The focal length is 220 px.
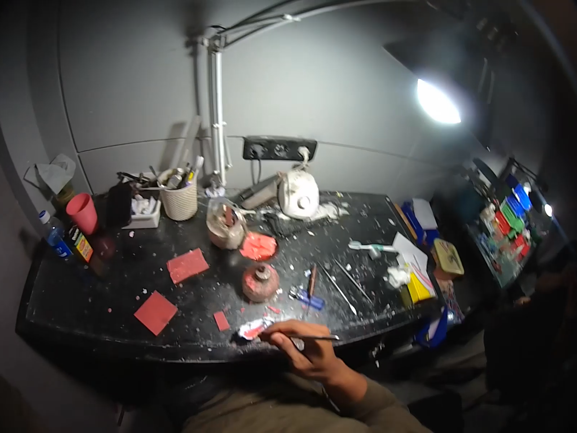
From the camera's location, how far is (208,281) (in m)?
0.44

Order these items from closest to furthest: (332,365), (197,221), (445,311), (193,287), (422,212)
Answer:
(332,365) → (193,287) → (197,221) → (445,311) → (422,212)

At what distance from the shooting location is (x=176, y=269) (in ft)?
1.42

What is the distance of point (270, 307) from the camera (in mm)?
433

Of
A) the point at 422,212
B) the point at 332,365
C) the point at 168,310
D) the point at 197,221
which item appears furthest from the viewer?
the point at 422,212

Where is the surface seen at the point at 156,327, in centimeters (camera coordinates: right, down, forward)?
(-25.0, 21.3, 33.1)

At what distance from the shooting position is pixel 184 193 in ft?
1.55

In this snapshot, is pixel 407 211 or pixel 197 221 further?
pixel 407 211

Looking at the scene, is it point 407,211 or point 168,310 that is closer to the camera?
point 168,310

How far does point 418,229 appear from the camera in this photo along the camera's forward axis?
0.85 meters

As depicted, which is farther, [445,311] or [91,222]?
[445,311]

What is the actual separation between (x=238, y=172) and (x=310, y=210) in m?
0.24

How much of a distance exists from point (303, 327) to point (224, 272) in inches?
9.78

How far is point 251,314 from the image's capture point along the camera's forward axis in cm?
40.9

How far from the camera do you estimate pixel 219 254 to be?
0.50m

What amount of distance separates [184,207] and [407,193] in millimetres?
916

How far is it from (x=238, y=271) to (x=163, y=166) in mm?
372

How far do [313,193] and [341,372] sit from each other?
0.46 m

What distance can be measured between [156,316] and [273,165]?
54.4 centimetres

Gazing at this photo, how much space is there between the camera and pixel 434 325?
22.17 inches

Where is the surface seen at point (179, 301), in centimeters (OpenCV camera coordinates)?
(-21.8, 17.2, 38.9)

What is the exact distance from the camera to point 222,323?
1.244 ft

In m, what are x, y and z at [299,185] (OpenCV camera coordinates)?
(0.030, -0.084, 0.608)
